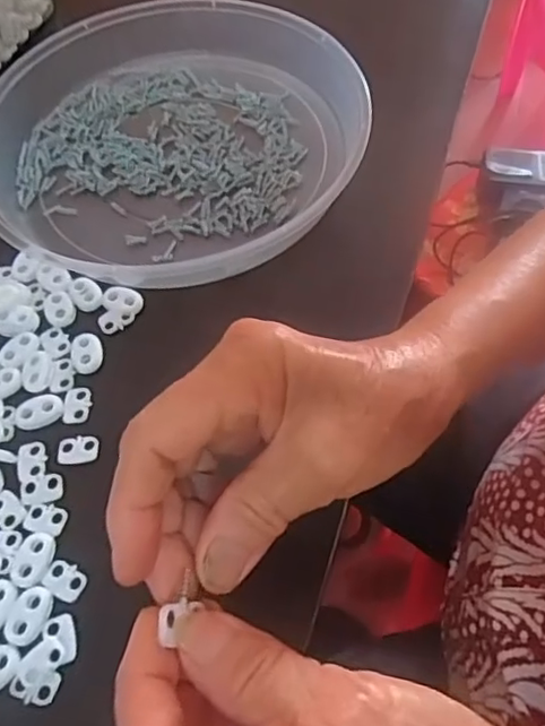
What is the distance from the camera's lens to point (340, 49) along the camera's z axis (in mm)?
404

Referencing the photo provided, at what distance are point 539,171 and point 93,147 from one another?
533 millimetres

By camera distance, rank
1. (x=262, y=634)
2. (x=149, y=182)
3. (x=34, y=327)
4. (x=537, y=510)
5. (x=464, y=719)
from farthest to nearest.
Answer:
(x=149, y=182)
(x=34, y=327)
(x=537, y=510)
(x=262, y=634)
(x=464, y=719)

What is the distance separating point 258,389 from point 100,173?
0.267 m

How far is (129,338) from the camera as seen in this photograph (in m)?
0.360

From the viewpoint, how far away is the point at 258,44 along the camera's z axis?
0.448 metres

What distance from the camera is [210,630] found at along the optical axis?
211 millimetres

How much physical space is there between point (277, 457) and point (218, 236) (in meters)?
0.202

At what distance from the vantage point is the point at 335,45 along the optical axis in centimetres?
40.8

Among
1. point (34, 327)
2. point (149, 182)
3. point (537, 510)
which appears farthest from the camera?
point (149, 182)

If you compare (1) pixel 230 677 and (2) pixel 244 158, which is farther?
(2) pixel 244 158

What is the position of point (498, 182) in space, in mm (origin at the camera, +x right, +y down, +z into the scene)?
(264, -212, 719)

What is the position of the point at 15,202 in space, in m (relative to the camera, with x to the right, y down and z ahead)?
(-0.156, -0.100, 0.410)

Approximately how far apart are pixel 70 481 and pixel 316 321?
0.495 feet

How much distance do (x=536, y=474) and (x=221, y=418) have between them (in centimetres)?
20.6

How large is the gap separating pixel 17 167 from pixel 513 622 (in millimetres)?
388

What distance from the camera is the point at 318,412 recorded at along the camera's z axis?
20.6 cm

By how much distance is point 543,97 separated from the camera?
4.443 feet

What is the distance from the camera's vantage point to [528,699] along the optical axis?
30.1cm

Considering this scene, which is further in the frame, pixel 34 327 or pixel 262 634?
pixel 34 327

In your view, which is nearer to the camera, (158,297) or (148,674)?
(148,674)

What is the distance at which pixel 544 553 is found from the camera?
31.2 cm

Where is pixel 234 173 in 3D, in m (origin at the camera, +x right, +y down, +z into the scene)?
(-0.023, -0.120, 0.404)
